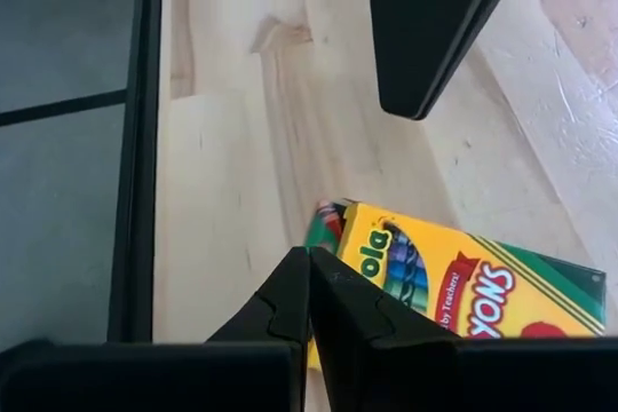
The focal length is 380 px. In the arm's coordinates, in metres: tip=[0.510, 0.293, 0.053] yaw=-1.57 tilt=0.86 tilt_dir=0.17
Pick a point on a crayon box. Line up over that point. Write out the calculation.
Crayon box: pixel (494, 291)
Spot straight below the gripper: (328, 310)
Gap right in the picture ≈ 0.065 m
Gap up in the picture ≈ 0.003 m
Picture right, in the arm's axes = (cos(yaw), sin(yaw)) = (cos(-1.57), sin(-1.57)) = (0.001, -1.000)
Picture up, in the arm's axes = (-sin(yaw), cos(yaw)) = (1.000, 0.001)
Move = gap right · picture right + gap up · picture up = 0.065 · (0.001, -1.000) + 0.003 · (1.000, 0.001) = (0.003, -0.065) m
Goal = tip + move = (0.510, 0.293) + (0.003, -0.065) = (0.513, 0.228) m
Distance to move = √(0.003² + (-0.065)²) = 0.065 m
Lined up to begin with (within 0.02 m)? 0.065 ≥ 0.02, so no
